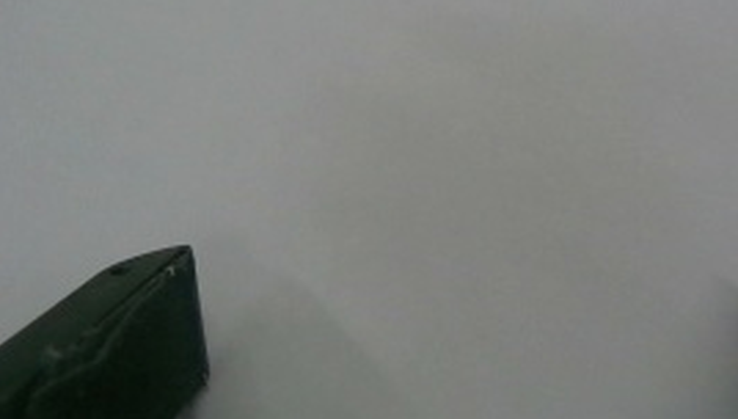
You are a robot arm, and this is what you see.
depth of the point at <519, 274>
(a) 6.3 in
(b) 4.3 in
b
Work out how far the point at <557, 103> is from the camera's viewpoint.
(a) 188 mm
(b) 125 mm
b
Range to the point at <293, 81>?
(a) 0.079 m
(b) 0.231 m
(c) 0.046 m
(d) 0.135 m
d
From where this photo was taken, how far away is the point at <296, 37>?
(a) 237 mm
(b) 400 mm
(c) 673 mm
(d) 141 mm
d
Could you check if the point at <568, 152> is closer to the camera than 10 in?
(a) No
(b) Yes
b
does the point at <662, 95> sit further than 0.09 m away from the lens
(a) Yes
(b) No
a
